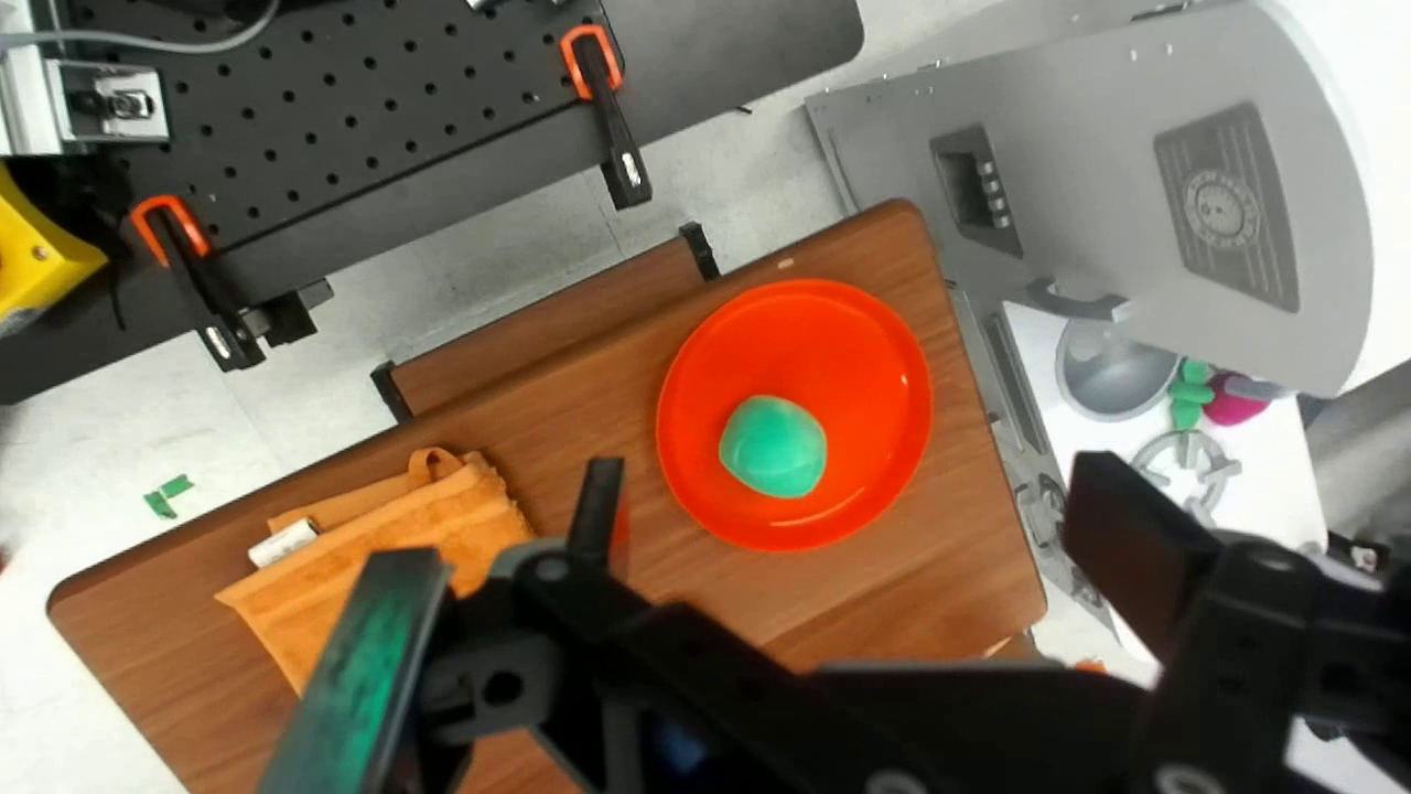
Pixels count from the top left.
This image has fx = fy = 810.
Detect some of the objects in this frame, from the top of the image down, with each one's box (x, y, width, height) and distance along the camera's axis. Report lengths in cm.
1. black perforated board: [71, 0, 535, 249], 47.2 cm
2. gray toy kitchen: [806, 0, 605, 655], 57.2 cm
3. black perforated board: [0, 0, 864, 405], 50.2 cm
4. black orange clamp: [560, 24, 93, 186], 48.0 cm
5. black orange clamp: [130, 195, 135, 177], 46.7 cm
6. red plate: [656, 280, 277, 271], 52.7 cm
7. green object: [1181, 358, 30, 27], 95.7 cm
8. pink toy: [1204, 373, 65, 54], 95.8 cm
9. green object: [1168, 382, 48, 24], 95.6 cm
10. green object: [719, 396, 108, 102], 47.5 cm
11. green object: [1172, 400, 31, 32], 96.8 cm
12. orange cloth bag: [216, 453, 318, 241], 49.3 cm

